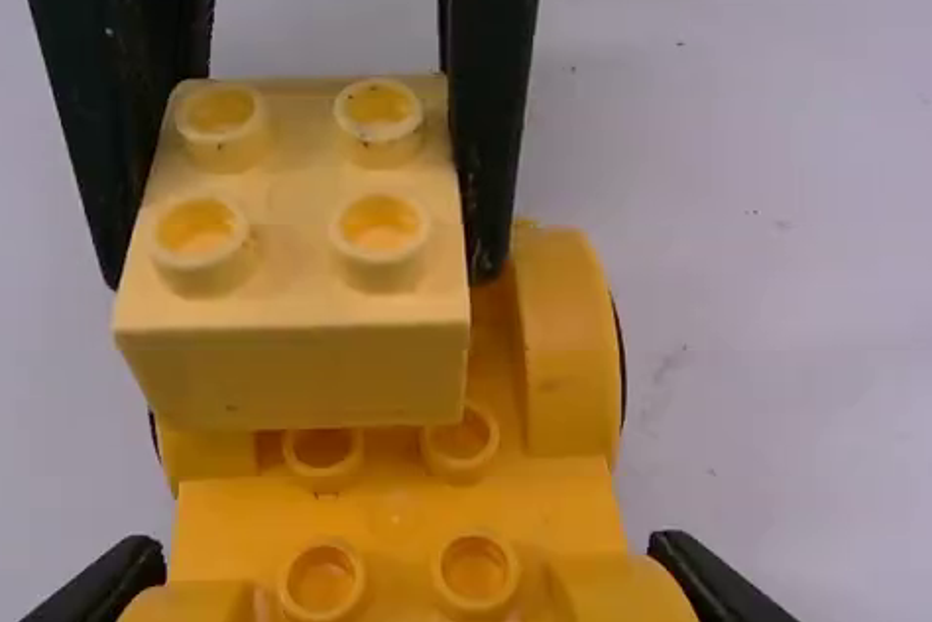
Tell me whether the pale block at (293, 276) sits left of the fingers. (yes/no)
Yes.
